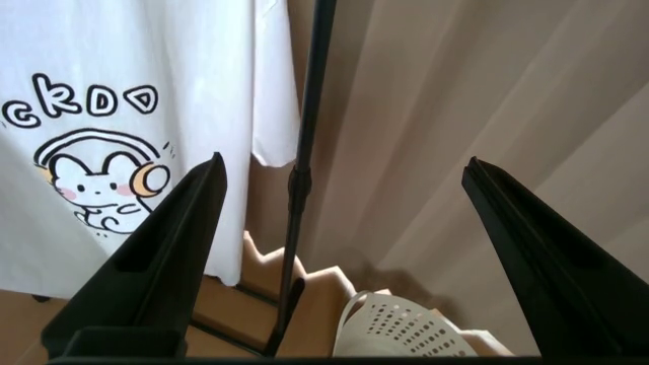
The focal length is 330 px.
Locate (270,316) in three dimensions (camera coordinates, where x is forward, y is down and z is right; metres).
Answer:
(1.124, 0.462, -0.176)

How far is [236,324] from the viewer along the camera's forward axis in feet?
3.591

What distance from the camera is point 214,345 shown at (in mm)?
1032

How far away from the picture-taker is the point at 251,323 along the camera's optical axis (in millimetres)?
1104

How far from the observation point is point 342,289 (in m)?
1.256

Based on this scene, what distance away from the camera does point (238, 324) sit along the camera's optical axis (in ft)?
3.595

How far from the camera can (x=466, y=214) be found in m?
0.755

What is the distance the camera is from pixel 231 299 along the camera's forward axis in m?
1.141

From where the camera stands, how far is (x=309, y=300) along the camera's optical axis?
47.26 inches

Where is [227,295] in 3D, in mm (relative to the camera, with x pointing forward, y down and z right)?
(1146, 397, -329)

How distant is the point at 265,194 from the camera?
99.4 cm
